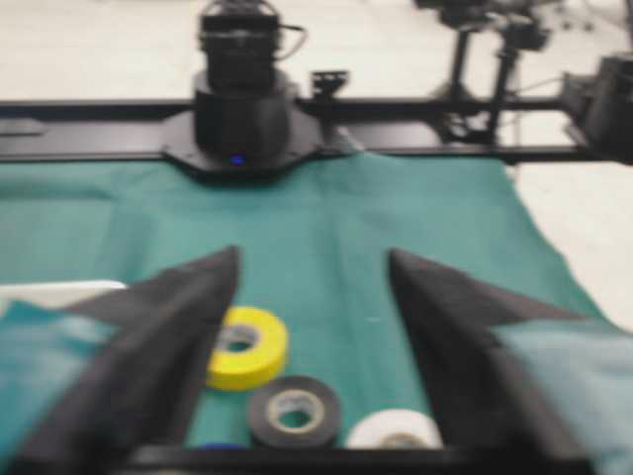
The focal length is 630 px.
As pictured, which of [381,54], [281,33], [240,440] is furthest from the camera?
[381,54]

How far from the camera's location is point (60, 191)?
0.743 meters

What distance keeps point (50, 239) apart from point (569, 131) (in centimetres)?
70.1

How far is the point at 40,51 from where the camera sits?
129.31 inches

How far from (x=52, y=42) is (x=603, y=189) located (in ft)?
9.384

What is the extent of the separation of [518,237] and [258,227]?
0.285m

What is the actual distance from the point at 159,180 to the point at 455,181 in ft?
1.195

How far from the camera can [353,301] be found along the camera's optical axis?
0.586 metres

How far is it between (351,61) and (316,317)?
292.7 cm

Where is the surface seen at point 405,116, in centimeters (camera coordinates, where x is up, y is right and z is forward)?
(17.8, 14.9, 95.8)

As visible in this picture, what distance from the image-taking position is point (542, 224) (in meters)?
2.183

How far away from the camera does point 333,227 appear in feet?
2.261

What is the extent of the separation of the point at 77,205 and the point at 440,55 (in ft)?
10.002

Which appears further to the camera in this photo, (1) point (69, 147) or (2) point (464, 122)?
(2) point (464, 122)

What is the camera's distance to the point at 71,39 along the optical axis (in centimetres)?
346.7

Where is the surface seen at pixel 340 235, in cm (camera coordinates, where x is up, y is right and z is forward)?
(-0.2, 3.6, 67.6)

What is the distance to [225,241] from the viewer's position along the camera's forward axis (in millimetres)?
663

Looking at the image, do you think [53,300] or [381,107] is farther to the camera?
[381,107]

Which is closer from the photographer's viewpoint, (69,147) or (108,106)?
(69,147)

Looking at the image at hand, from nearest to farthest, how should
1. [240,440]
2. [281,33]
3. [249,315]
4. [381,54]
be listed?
1. [240,440]
2. [249,315]
3. [281,33]
4. [381,54]

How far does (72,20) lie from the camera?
3746 millimetres

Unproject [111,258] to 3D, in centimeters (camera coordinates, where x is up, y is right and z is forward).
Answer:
(-2.6, -19.8, 63.8)

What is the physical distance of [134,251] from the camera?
2.122ft
